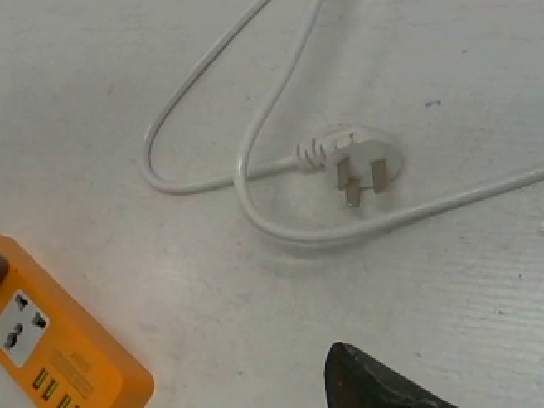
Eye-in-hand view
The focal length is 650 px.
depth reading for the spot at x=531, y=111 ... 31 cm
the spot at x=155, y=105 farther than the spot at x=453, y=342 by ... 10 cm
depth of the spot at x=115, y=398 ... 31 cm
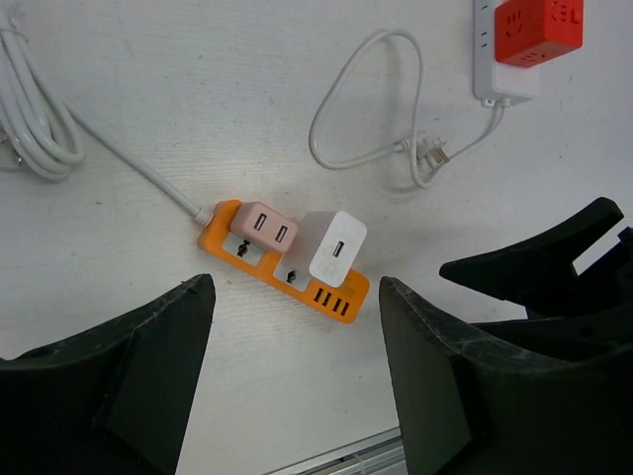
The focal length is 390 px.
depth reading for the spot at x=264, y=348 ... 36 cm
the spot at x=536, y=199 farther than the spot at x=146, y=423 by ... 42 cm
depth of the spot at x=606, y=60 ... 56 cm
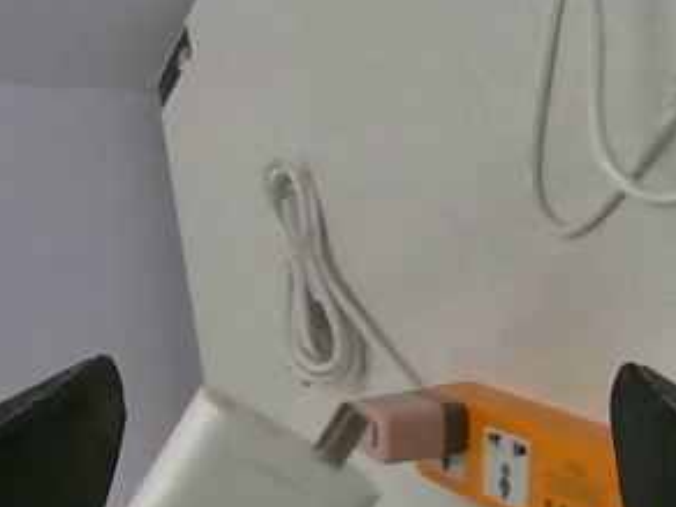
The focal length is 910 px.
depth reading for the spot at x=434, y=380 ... 52 cm
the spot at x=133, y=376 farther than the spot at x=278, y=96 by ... 21 cm
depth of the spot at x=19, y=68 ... 95 cm
